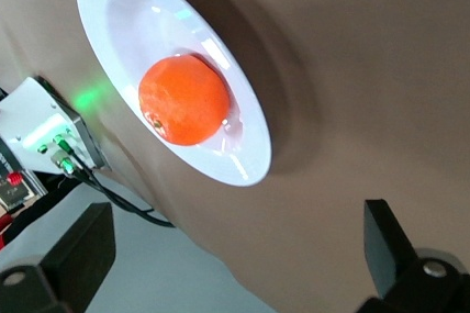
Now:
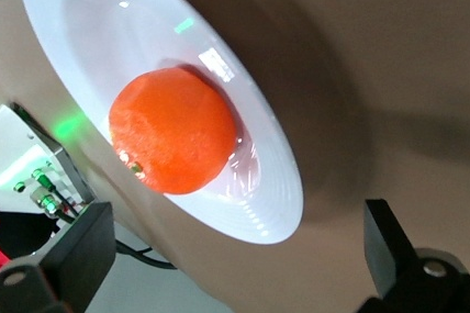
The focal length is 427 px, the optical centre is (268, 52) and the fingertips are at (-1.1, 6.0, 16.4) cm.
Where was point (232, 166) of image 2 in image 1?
[224, 128]
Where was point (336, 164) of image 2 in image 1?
[296, 129]
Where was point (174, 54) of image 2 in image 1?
[186, 45]
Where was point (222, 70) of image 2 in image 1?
[221, 60]
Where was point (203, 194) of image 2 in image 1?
[202, 149]
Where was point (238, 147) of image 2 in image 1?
[229, 114]
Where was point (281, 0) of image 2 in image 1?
[263, 16]
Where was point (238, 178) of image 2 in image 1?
[228, 137]
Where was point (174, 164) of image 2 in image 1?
[184, 122]
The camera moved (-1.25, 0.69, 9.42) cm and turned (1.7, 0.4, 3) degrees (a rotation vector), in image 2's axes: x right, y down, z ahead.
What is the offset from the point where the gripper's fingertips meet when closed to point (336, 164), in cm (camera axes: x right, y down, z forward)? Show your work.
Match in image 1: (296, 129)
Lens distortion: small
Without the rotation = (296, 129) rotated by (-1.7, -0.4, -3) degrees = (298, 141)
Disparity in x = 298 - 336 = -38 px
Pixels from centre = 298 - 268 = 30 px
Depth = (focal length * move right - pixels from centre * move ahead) / disparity = (427 * (-1.25) - 30 * 9.42) / (-38) = (-533.75 - 282.6) / (-38) = -816.35 / (-38) = 21.5 cm
Right of the camera = (x - centre x) * depth / focal length = (336 - 268) * 21.5 / 427 = 3.4 cm
Down from the camera = (y - centre y) * depth / focal length = (164 - 52) * 21.5 / 427 = 5.6 cm
Offset = (right, down, depth) - fingertips = (3.4, 5.6, 21.5) - (-1.1, 6.0, 16.4) = (4.5, -0.4, 5.1) cm
If I closed now, would that point be between the fingertips? no
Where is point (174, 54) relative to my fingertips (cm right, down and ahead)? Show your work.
Match in image 1: (186, 45)
Lens distortion: small
Without the rotation = (186, 45) rotated by (-1.7, -0.4, -3) degrees = (183, 62)
Disparity in x = 183 - 174 = 9 px, too small to triangulate
Depth ~ 23.9 cm
Right of the camera = (x - centre x) * depth / focal length = (174 - 268) * 23.9 / 427 = -5.3 cm
Down from the camera = (y - centre y) * depth / focal length = (54 - 52) * 23.9 / 427 = 0.1 cm
Offset = (right, down, depth) - fingertips = (-5.3, 0.1, 23.9) - (-1.1, 6.0, 16.4) = (-4.2, -5.9, 7.5) cm
If I closed now, would that point be between the fingertips? no
